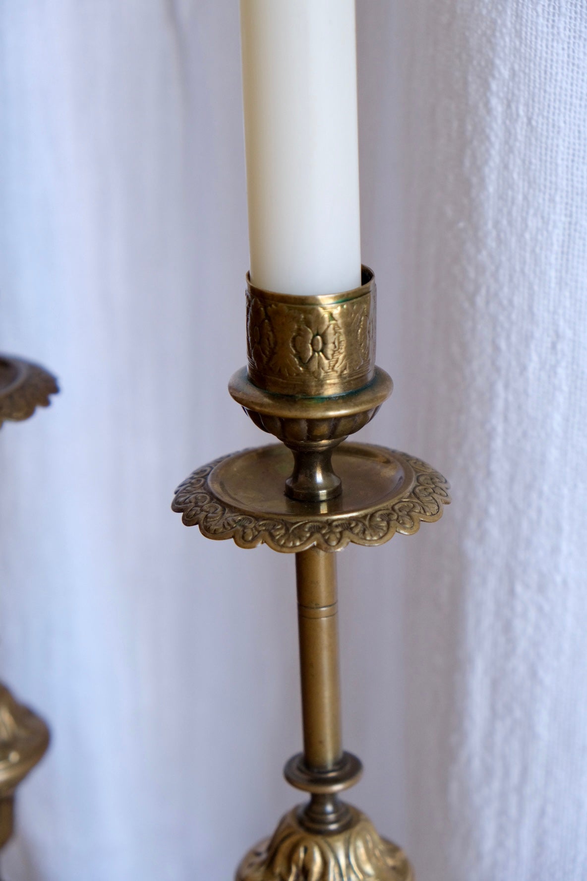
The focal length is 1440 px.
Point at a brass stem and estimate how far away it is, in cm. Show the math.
Position in the image: (319, 657)
Edges: (315, 548), (324, 770)
Span in pixels = √((324 - 315)² + (770 - 548)²) = 222 px
Physical span ≈ 5.2 cm
Distance from the camera = focal length × physical span / span in pixels = 1440 × 5.2 / 222 = 33.7 cm
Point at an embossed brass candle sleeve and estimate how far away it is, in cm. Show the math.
Position in the image: (312, 340)
Edges: (246, 348), (374, 333)
Span in pixels = √((374 - 246)² + (348 - 333)²) = 129 px
Physical span ≈ 2.6 cm
Distance from the camera = focal length × physical span / span in pixels = 1440 × 2.6 / 129 = 29.0 cm
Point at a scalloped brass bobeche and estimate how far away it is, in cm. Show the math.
Position in the image: (310, 525)
Edges: (172, 504), (447, 496)
Span in pixels = √((447 - 172)² + (504 - 496)²) = 275 px
Physical span ≈ 5.9 cm
Distance from the camera = focal length × physical span / span in pixels = 1440 × 5.9 / 275 = 30.9 cm
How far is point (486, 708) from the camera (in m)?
0.420
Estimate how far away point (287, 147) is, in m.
0.284
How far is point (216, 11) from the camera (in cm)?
44.1
